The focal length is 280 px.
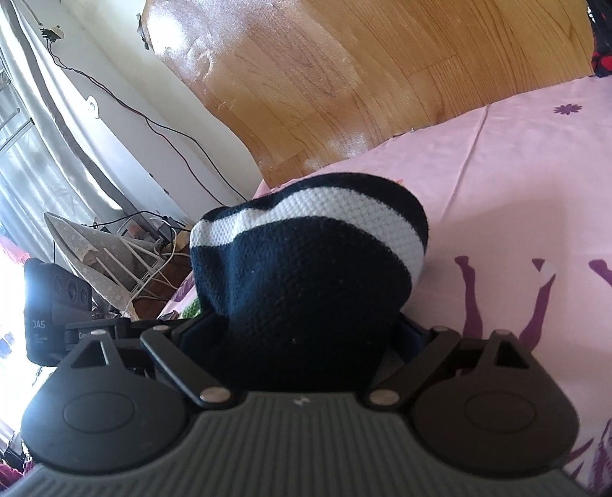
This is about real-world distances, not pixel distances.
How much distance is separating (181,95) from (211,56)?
7.62 inches

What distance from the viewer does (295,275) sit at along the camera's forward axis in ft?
0.320

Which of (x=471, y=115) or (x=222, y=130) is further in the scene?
(x=222, y=130)

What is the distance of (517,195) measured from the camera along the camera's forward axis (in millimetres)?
197

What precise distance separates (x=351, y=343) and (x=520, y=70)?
1.309 feet

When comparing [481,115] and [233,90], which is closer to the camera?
[481,115]

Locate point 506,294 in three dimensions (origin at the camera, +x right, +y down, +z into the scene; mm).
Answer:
(132, 26, 159)

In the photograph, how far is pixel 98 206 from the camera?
2.756 feet

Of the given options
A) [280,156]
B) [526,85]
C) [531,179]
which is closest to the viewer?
[531,179]

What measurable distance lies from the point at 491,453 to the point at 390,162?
1.381 ft

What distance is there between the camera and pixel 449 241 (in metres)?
0.228

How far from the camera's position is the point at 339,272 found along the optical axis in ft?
0.321

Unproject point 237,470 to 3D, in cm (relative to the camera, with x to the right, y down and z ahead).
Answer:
(-1.2, 3.6, 3.7)

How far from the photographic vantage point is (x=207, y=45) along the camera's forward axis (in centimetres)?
40.1

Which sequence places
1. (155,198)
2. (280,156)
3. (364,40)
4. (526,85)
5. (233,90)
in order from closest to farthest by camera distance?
1. (526,85)
2. (364,40)
3. (233,90)
4. (280,156)
5. (155,198)

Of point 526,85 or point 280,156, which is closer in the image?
point 526,85

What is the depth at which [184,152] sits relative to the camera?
70.6cm

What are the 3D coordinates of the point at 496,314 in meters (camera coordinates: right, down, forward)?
(0.122, 0.039, 0.155)

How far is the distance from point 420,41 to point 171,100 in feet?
1.994

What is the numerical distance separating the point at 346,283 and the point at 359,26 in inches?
15.18

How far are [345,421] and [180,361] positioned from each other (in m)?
0.047

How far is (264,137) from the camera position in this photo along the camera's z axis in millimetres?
573

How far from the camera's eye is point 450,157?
305mm
